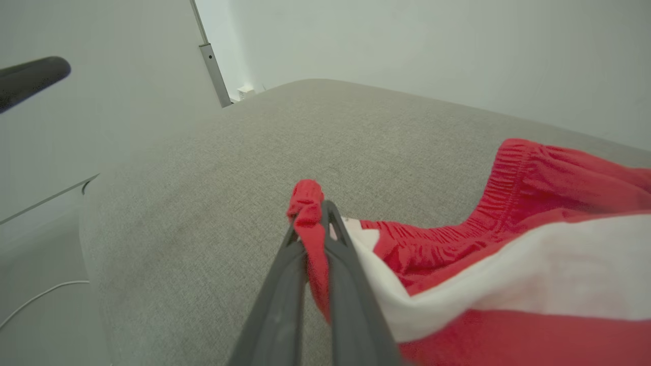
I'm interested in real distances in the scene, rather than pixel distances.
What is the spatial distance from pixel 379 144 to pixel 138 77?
3.194ft

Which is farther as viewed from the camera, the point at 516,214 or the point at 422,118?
the point at 422,118

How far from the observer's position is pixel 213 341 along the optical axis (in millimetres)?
153

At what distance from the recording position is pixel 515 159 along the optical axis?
0.456 feet

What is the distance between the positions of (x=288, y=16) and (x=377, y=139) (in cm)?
67.5

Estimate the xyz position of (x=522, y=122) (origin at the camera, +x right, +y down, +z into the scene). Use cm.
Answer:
(21.4, -8.8, 26.2)

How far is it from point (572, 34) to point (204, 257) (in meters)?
0.57

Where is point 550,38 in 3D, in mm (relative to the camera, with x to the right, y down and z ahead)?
(352, -256, 364)

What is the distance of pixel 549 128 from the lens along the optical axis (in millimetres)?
246

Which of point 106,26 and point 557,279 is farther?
point 106,26

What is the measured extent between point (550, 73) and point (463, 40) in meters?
0.16

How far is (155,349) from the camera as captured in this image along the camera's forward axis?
0.15 meters

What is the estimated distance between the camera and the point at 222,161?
308mm

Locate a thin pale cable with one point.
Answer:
[41,294]

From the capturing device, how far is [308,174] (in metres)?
0.25

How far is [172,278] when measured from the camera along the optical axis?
0.19m

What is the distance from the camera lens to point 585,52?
1.123 ft

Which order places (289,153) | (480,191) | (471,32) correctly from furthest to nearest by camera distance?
(471,32) → (289,153) → (480,191)
